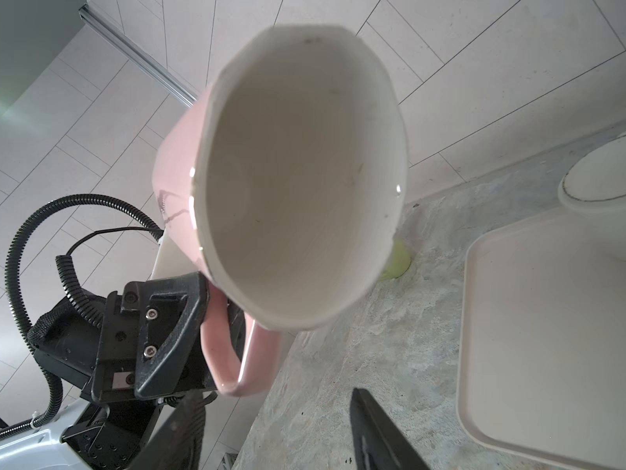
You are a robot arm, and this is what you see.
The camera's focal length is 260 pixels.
Operator: I'd like the distance from the camera to the spot at x=429, y=77. (in millimeters)
Robot: 461
Operator: In this image, which is closer: the spot at x=421, y=232 or the spot at x=533, y=455?
Robot: spot at x=533, y=455
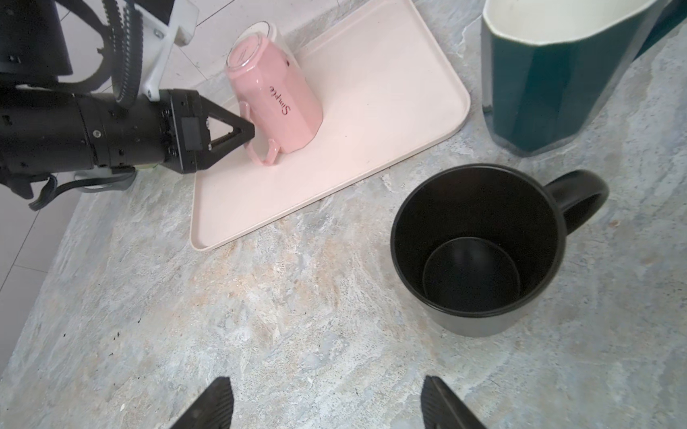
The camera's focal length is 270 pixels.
Operator: I'd like the distance from the camera to the spot at x=50, y=142. (in millimeters)
Robot: 196
Operator: In this image, which is closer: the spot at x=385, y=75 or the spot at x=143, y=136?
Robot: spot at x=143, y=136
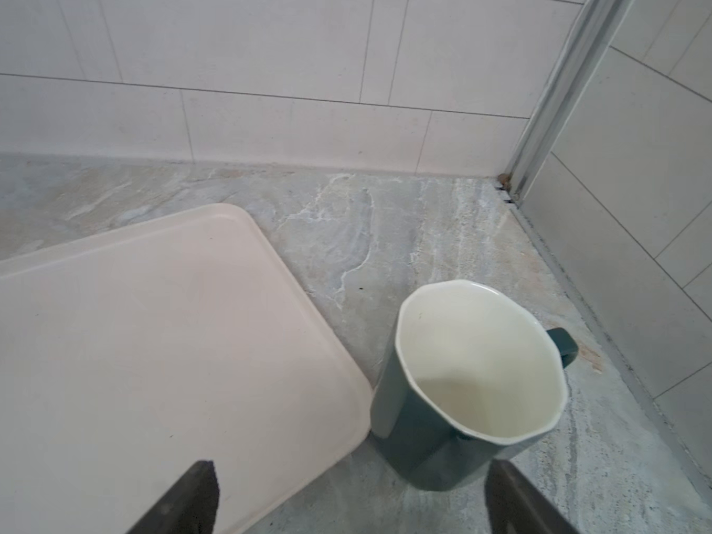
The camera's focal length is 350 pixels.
Operator: I'd like the distance from the camera to the spot at x=440, y=433. (in millimeters)
Robot: 161
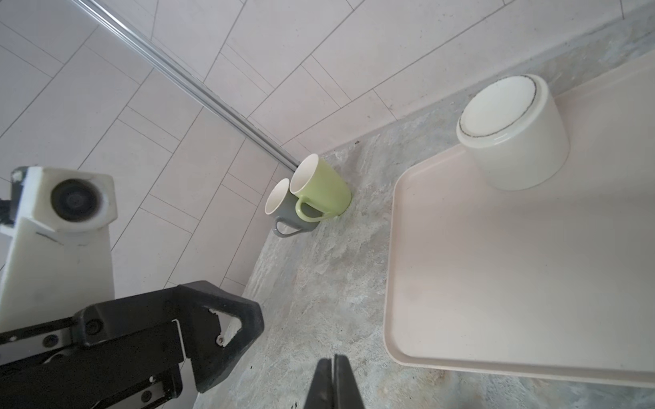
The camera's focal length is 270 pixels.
Operator: I'd like the distance from the camera to the spot at x=496, y=191. (in millimeters)
Robot: 321
